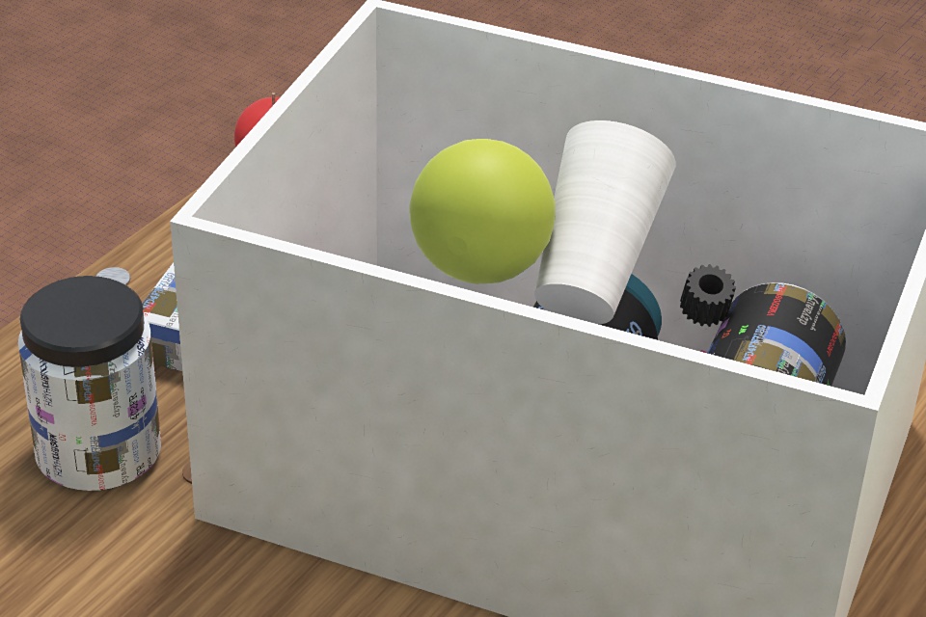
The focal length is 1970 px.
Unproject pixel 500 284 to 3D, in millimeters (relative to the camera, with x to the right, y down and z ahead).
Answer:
(25, -16, 1318)

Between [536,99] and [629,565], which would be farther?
[536,99]

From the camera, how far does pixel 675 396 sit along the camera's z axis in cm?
98.0

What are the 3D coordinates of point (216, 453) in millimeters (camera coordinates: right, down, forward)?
(-142, 84, 1137)

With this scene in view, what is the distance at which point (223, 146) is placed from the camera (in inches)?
121.18

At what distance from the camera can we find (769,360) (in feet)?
3.641

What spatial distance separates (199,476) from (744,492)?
33.6 centimetres

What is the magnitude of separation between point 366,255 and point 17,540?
1.010 feet

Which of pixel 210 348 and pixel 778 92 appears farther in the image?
pixel 778 92

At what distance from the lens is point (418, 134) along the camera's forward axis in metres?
1.270

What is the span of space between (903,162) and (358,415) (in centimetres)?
35.3

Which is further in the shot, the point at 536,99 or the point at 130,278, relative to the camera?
the point at 130,278

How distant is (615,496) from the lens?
103.5 cm

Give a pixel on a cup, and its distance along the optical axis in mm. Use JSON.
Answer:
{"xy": [601, 217], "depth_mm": 1095}

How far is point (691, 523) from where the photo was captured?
3.367 feet

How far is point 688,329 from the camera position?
127.9cm

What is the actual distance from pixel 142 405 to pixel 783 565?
396 millimetres

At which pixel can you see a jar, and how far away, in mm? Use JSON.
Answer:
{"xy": [90, 383], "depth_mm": 1137}

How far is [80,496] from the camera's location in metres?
1.193
